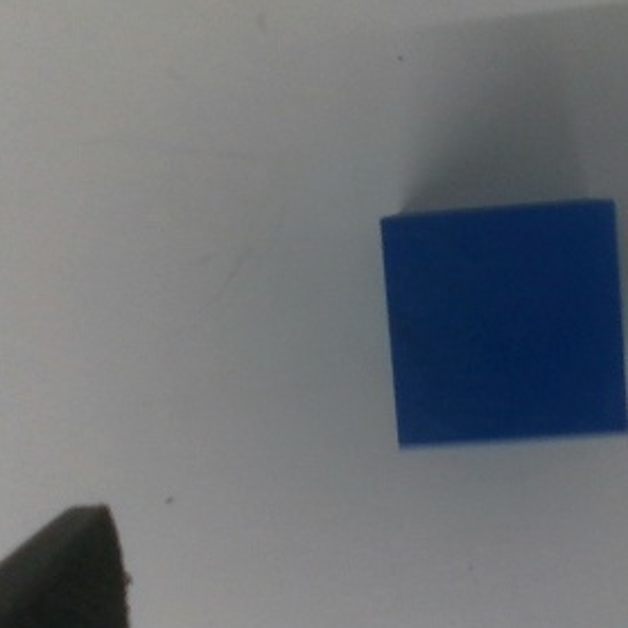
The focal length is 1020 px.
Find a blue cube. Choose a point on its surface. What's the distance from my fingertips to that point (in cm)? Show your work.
Where the fingertips would meet: at (444, 580), depth ≈ 11.9 cm
Blue cube: at (507, 326), depth ≈ 19.9 cm
Forward = object depth - fingertip depth = 19.9 - 11.9 = 8.0 cm
Right of the fingertips ≈ 1.5 cm
Down from the fingertips ≈ -2.9 cm
Total distance = √(forward² + right² + down²) = √(8.0² + 1.5² + (-2.9)²) = 8.6 cm
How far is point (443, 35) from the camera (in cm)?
24.7
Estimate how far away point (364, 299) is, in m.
0.251
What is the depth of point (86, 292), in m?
0.253
